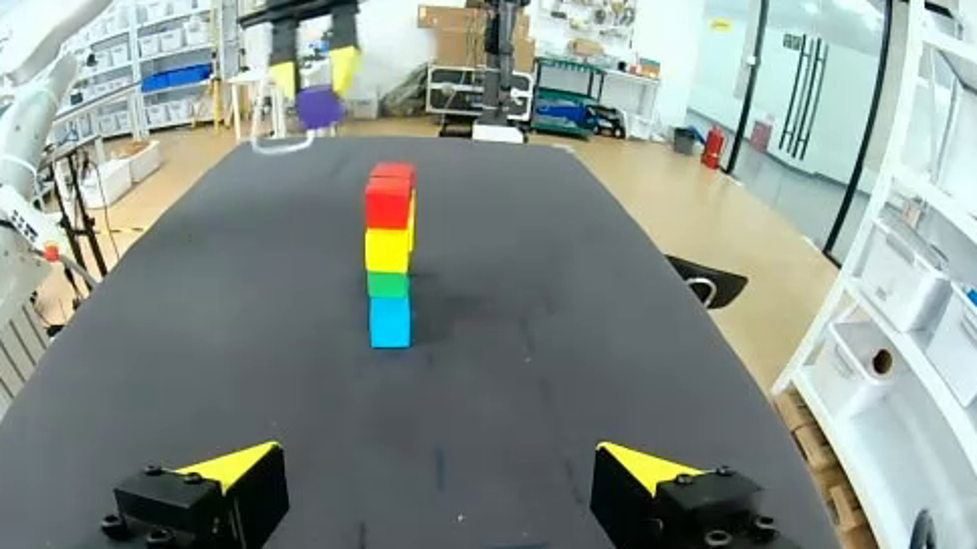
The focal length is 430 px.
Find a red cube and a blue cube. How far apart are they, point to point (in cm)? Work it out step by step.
Red cube: at (386, 192), depth: about 29.0 cm
Blue cube: at (390, 313), depth: about 32.3 cm
Difference across the image: about 8.6 cm
Depth difference = 32.3 - 29.0 = 3.3 cm
Distance = sqrt(difference across the image^2 + depth difference^2) = sqrt(8.6^2 + 3.3^2) = 9.2 cm
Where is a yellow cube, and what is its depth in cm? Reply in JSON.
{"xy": [386, 245], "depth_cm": 30.2}
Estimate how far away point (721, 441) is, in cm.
27.2
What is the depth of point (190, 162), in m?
2.892
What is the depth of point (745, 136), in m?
3.732
